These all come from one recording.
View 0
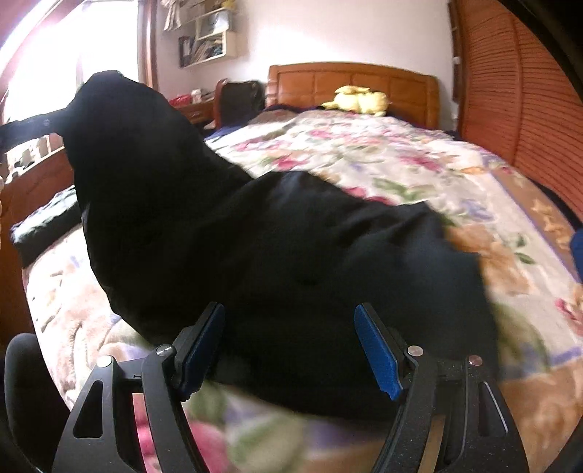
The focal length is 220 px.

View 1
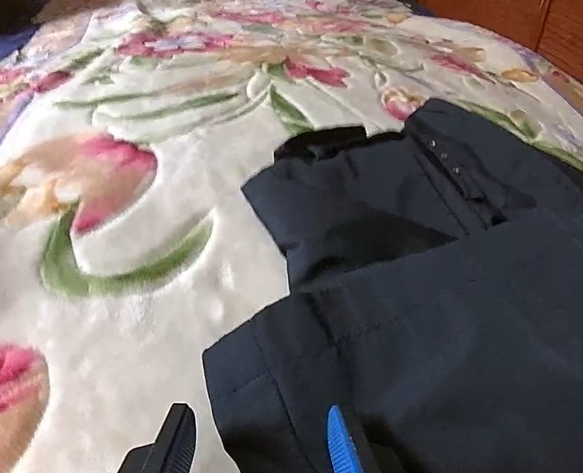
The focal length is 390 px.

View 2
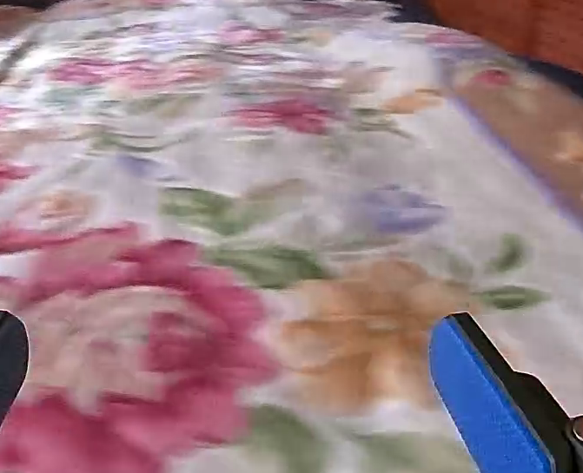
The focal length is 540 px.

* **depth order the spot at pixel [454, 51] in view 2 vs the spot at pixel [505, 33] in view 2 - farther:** The spot at pixel [505, 33] in view 2.
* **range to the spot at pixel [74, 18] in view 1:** 88 centimetres.
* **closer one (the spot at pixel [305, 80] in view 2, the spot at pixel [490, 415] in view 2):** The spot at pixel [490, 415] in view 2.
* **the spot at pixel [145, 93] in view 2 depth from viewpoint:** 82 centimetres.
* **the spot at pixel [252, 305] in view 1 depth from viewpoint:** 19 centimetres.
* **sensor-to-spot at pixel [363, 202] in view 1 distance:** 23 centimetres.
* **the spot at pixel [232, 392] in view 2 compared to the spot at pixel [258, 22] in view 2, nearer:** The spot at pixel [232, 392] in view 2.
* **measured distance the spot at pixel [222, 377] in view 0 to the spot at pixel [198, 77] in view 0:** 252 centimetres.
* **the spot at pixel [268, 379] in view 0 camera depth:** 11 centimetres.
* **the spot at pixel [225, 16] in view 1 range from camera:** 79 centimetres.
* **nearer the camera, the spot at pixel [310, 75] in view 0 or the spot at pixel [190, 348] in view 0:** The spot at pixel [190, 348] in view 0.
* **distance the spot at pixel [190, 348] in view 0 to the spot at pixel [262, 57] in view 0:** 219 centimetres.
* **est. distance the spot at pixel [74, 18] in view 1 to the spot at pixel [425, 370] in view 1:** 121 centimetres.
